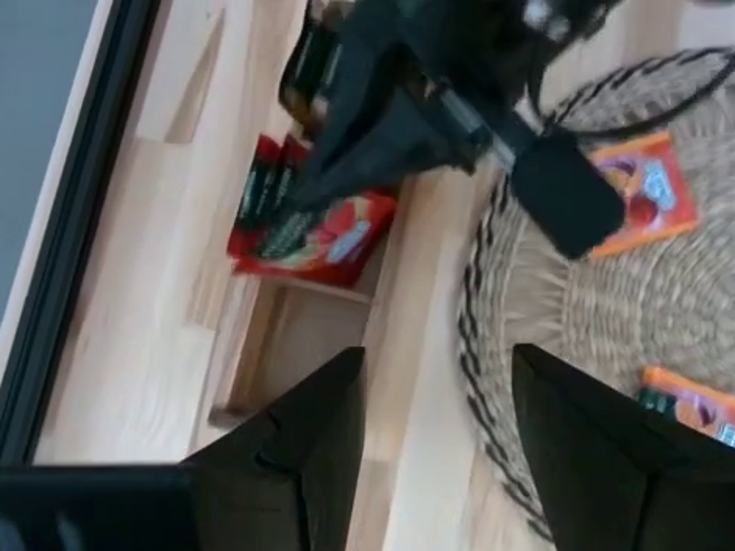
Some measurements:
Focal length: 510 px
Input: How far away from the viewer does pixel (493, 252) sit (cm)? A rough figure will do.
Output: 32 centimetres
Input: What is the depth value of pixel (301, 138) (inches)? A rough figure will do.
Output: 11 inches
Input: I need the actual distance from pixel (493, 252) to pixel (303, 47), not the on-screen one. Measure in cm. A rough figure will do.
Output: 16 centimetres
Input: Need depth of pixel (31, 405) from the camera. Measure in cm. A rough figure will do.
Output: 33 centimetres
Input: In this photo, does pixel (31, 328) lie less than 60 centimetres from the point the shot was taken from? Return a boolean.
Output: True
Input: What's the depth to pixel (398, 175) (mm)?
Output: 212 millimetres
